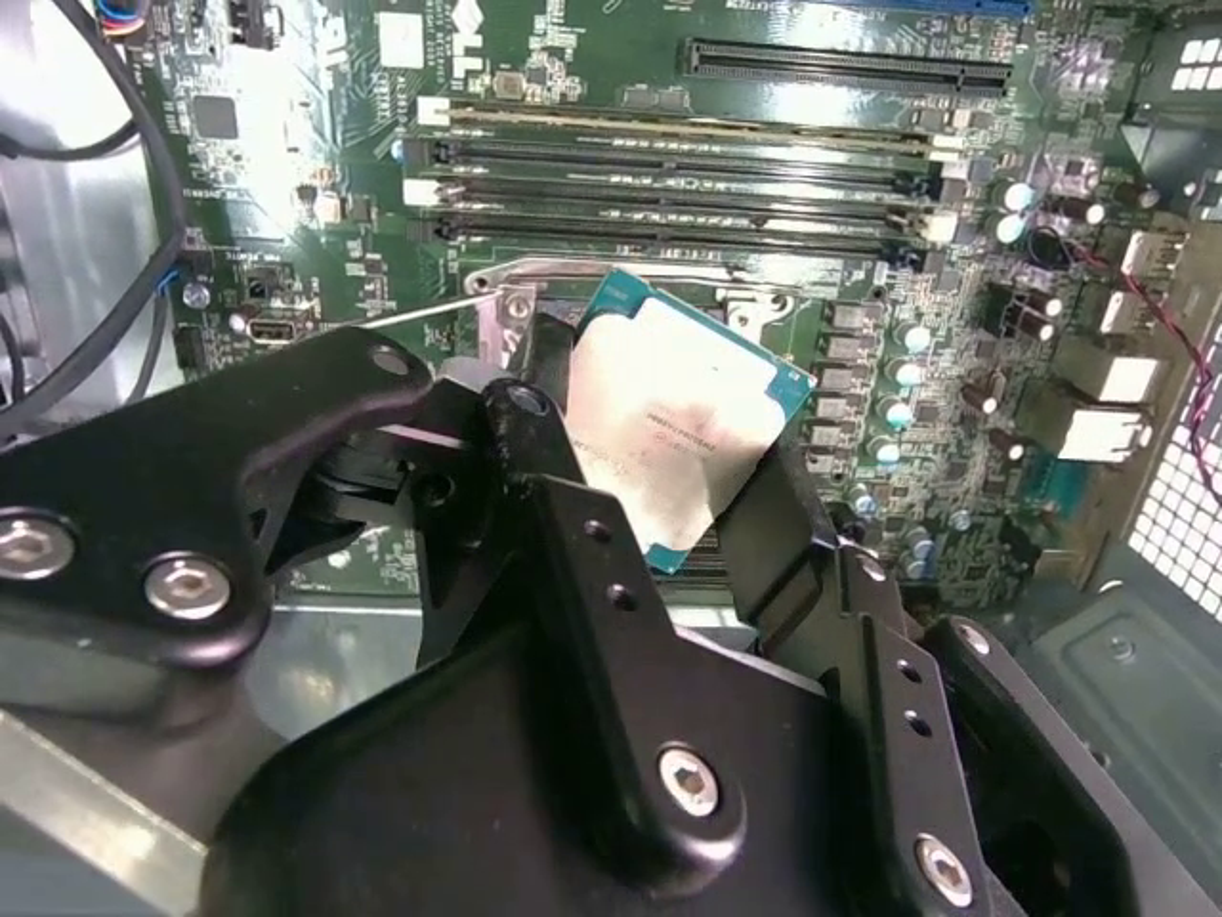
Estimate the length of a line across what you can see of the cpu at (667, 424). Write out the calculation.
Actual span ≈ 4.3 cm
Opposite edges: (571, 353), (745, 481)
Apparent span = √((745 − 571)² + (481 − 353)²) = 216 px
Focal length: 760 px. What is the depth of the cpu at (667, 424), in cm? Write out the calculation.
Distance = focal length × actual span ÷ apparent span = 760 × 4.3 ÷ 216 = 15.1 cm
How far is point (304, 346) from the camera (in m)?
0.098
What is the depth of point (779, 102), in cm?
21.6
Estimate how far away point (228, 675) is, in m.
0.061
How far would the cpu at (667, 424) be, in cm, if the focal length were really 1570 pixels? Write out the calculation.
Distance = focal length × actual span ÷ apparent span = 1570 × 4.3 ÷ 216 = 31.3 cm
